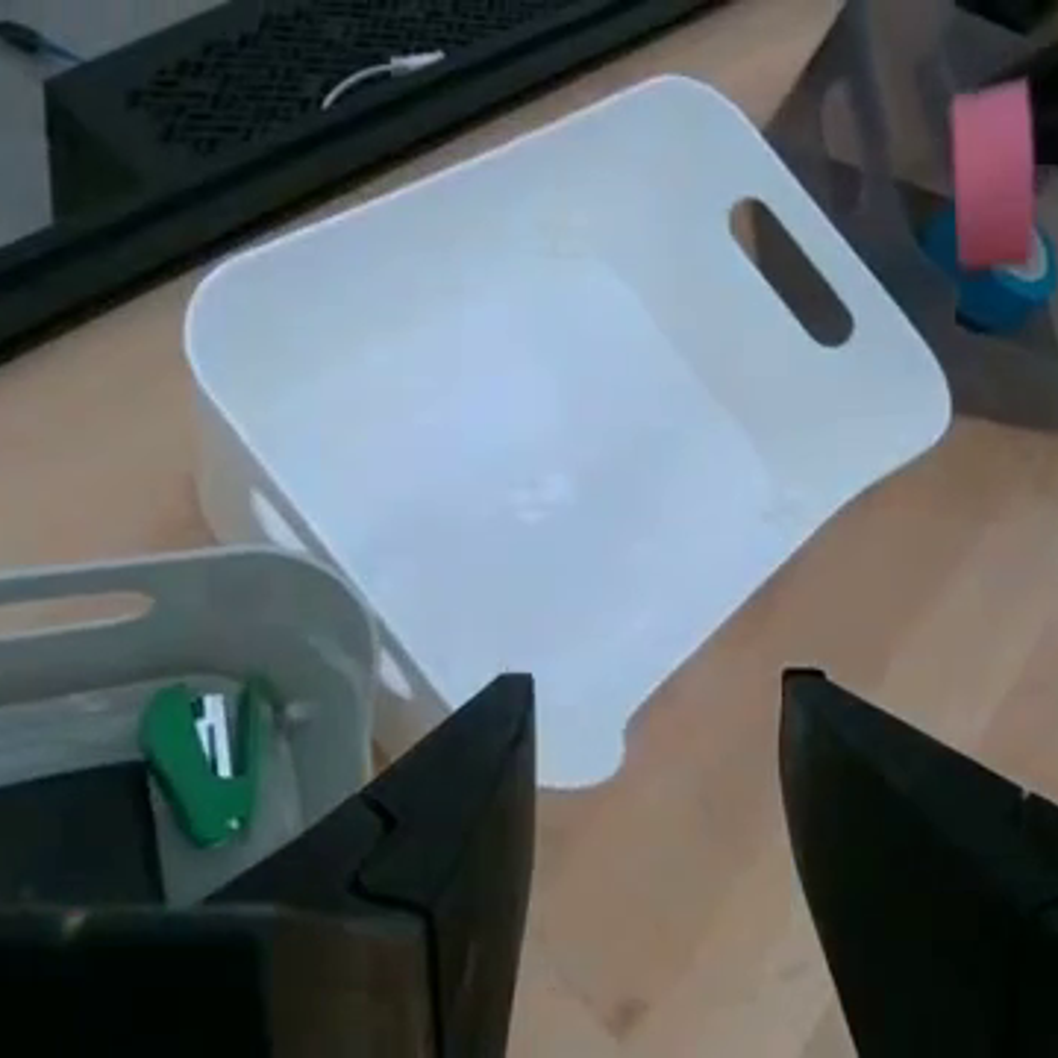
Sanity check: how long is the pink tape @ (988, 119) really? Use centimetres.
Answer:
about 6.1cm
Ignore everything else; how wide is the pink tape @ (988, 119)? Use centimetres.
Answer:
about 2.6cm
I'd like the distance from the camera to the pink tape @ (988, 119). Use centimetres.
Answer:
about 33.2cm
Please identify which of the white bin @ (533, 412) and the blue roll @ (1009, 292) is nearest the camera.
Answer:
the white bin
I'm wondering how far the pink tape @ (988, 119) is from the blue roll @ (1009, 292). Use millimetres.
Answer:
about 113mm
